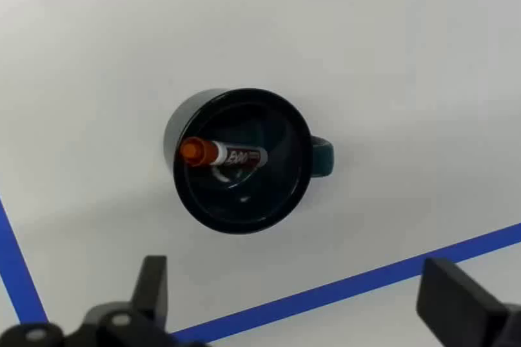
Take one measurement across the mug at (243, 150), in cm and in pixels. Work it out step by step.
Actual size ≈ 10.2 cm
Edges: (186, 208), (290, 103)
Size in the image = √((290 − 186)² + (208 − 103)²) = 148 px
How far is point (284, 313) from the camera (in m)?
0.483
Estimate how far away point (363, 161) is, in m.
0.446
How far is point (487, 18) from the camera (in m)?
0.424
